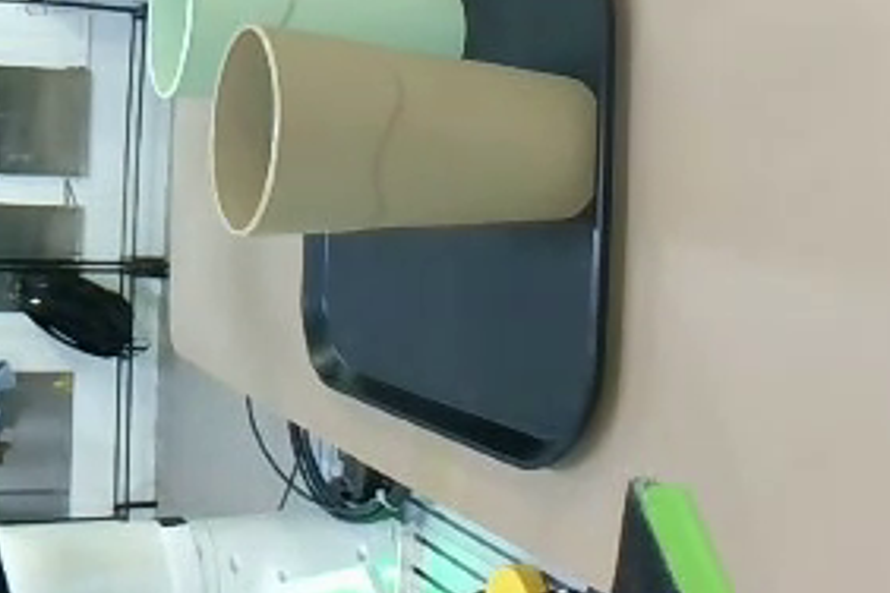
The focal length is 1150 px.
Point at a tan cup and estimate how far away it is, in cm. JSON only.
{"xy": [332, 134], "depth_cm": 43.1}
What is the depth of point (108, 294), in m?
4.140
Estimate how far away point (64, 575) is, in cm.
90.3
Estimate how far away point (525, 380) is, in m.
0.544
